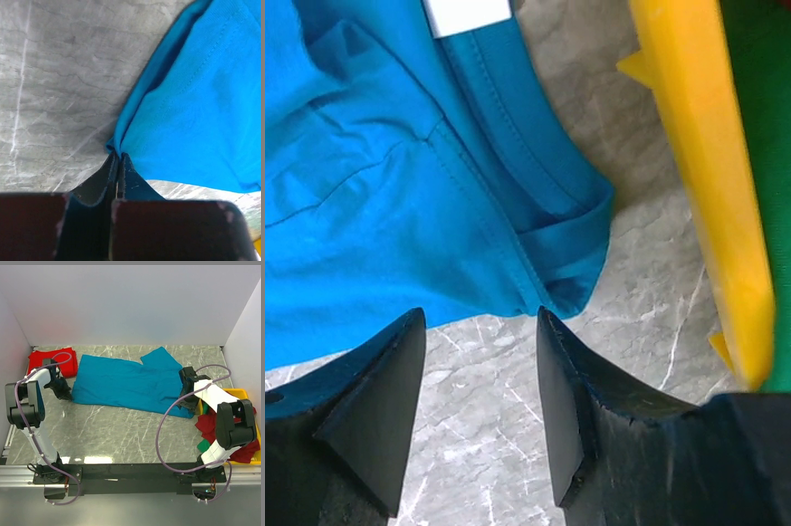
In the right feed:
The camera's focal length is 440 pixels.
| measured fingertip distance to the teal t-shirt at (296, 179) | 7.8 cm |
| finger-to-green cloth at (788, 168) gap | 9.8 cm |
